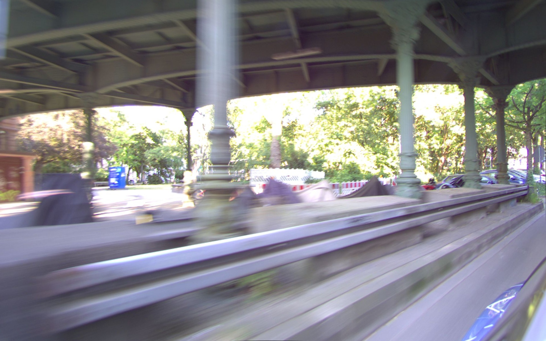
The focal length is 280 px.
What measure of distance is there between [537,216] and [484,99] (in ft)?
44.7

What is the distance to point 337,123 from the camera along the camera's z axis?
2550cm

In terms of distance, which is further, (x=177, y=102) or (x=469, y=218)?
(x=177, y=102)

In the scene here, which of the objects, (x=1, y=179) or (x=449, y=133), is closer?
(x=1, y=179)

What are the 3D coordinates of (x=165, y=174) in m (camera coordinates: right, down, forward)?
(-21.29, 1.49, 58.17)

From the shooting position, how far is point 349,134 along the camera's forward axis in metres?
27.1

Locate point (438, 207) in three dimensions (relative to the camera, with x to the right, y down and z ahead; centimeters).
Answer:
(299, 69, 499)

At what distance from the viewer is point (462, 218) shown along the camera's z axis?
587cm

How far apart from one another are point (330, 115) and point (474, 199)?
2132 cm

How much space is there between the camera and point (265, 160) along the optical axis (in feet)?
65.2

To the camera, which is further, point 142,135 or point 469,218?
point 142,135

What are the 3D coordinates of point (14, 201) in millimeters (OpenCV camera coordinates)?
(-14205, 1829, 15701)

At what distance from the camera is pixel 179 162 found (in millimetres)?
59249

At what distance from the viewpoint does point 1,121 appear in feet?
57.1

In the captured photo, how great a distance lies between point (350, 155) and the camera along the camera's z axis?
24216 mm

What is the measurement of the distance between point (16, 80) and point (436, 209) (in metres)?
13.3

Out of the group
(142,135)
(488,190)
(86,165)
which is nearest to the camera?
(488,190)

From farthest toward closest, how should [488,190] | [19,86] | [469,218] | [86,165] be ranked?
1. [19,86]
2. [86,165]
3. [488,190]
4. [469,218]

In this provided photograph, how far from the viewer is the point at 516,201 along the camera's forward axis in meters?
9.70

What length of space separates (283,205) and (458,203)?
347cm

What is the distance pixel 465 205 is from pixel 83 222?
11.0 metres

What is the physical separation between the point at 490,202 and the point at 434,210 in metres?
3.47

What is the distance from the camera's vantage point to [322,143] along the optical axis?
24.8 meters
